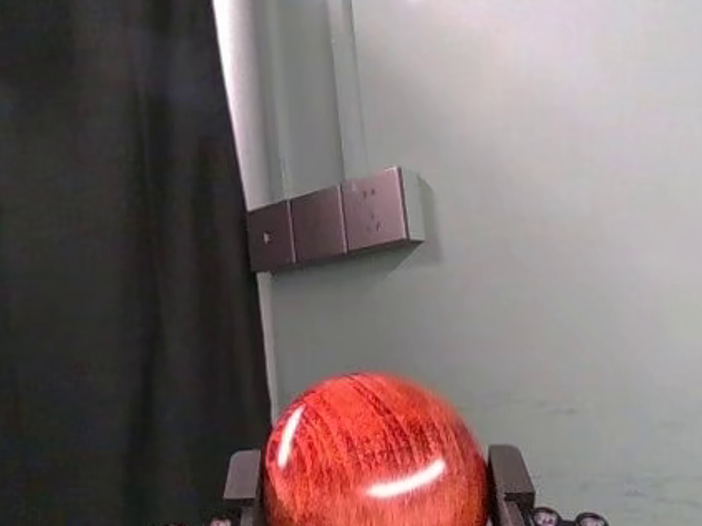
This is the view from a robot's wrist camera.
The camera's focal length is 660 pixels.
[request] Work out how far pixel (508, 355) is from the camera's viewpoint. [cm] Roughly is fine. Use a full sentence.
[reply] From where the picture was taken, pixel (508, 355) is about 72 centimetres away.
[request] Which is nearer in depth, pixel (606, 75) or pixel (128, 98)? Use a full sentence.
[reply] From the camera's viewpoint, the closer of pixel (606, 75) and pixel (128, 98) is pixel (606, 75).
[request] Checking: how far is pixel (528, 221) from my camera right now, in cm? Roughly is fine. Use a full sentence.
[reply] The distance between the lens and pixel (528, 221) is 70 centimetres.
